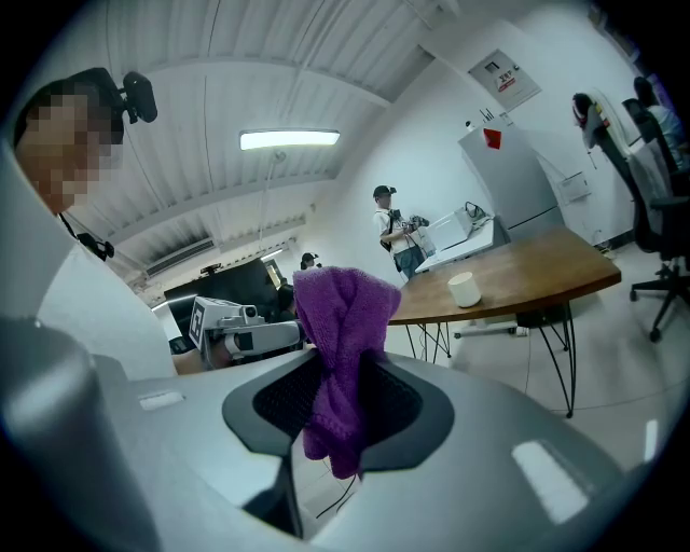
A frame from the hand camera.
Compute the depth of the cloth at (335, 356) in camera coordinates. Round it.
The cloth at (335, 356) appears at a camera distance of 9 centimetres.
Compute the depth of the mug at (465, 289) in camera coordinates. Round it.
The mug at (465, 289) appears at a camera distance of 47 centimetres.
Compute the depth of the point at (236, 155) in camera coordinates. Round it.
The point at (236, 155) appears at a camera distance of 171 centimetres.
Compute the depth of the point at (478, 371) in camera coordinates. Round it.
The point at (478, 371) appears at a camera distance of 85 centimetres.
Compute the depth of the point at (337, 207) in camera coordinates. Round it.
The point at (337, 207) appears at a camera distance of 364 centimetres.
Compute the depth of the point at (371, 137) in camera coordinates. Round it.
The point at (371, 137) appears at a camera distance of 228 centimetres.
